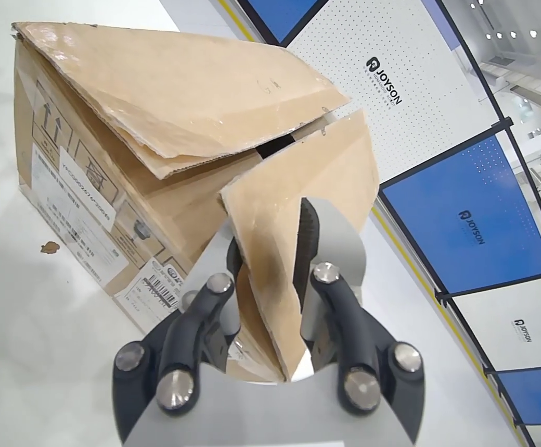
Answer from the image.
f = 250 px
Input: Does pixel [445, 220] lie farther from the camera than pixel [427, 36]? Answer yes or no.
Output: Yes
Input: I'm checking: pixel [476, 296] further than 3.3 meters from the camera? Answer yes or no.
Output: No
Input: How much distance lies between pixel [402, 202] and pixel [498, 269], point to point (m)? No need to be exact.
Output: 1.1
